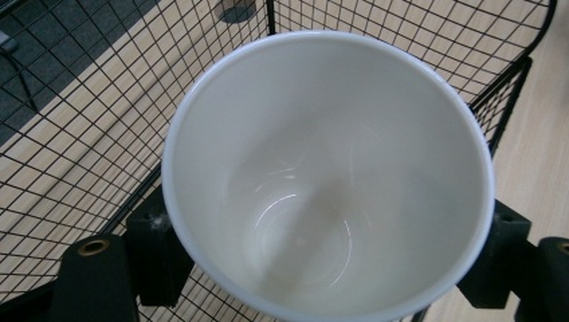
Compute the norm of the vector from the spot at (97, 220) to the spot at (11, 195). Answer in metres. about 0.086 metres
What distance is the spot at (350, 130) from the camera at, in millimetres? about 89 millimetres
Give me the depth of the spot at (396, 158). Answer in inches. about 3.2 inches
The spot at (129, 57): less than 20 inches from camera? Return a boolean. true
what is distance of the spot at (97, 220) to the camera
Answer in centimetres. about 24.2 centimetres
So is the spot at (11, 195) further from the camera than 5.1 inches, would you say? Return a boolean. true
